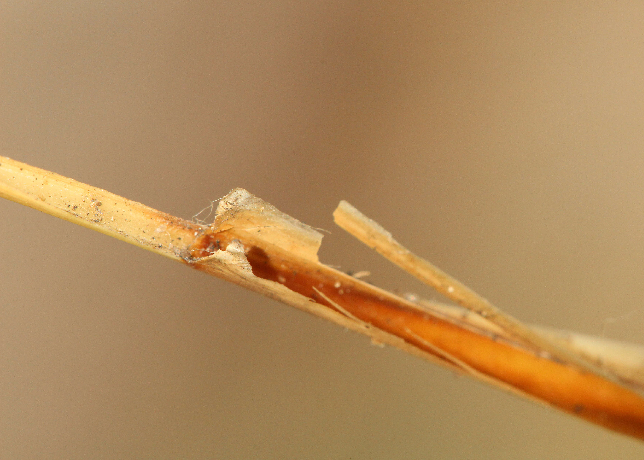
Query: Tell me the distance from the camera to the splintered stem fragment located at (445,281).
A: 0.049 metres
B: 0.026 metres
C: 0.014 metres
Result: C
